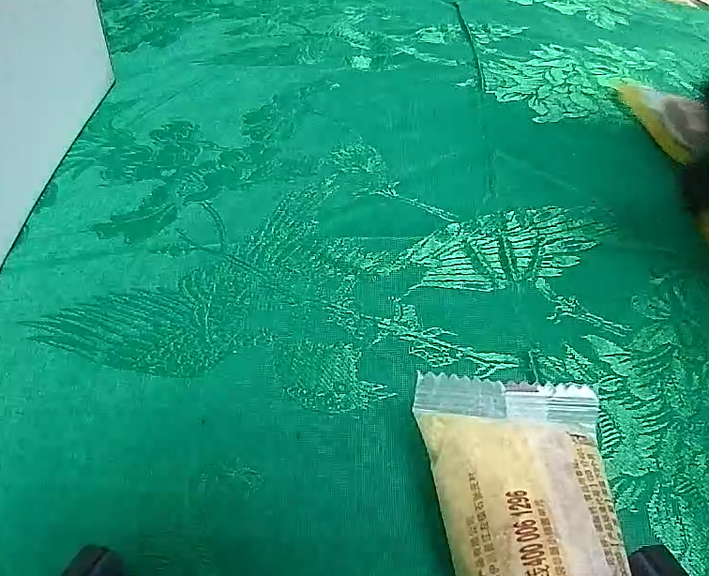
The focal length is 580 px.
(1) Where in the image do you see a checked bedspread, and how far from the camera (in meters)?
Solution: not in the image
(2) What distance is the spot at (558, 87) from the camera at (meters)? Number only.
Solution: 0.26
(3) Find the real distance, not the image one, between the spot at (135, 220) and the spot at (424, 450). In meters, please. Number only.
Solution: 0.13
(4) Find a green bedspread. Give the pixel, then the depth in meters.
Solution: (222, 304), 0.16 m
